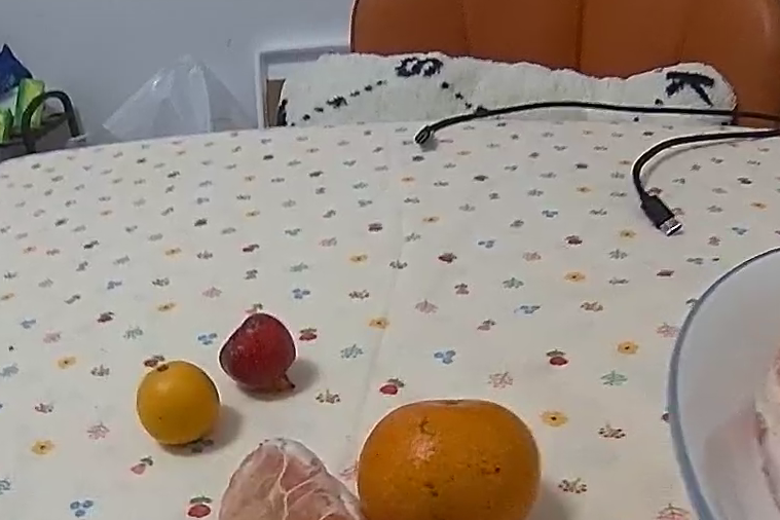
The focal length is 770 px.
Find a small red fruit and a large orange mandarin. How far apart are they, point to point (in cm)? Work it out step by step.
Small red fruit: at (257, 351), depth ≈ 24.2 cm
Large orange mandarin: at (449, 477), depth ≈ 16.4 cm
Gap across the image ≈ 5.4 cm
Depth gap = 24.2 - 16.4 = 7.8 cm
Total distance = √(gap across the image² + depth gap²) = √(5.4² + 7.8²) = 9.5 cm
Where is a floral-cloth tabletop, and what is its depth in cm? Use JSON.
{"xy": [62, 274], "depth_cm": 34.9}
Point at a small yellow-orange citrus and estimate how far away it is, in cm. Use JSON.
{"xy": [177, 400], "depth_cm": 22.8}
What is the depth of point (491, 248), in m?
0.309
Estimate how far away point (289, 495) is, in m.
0.184
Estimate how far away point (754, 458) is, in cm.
17.1
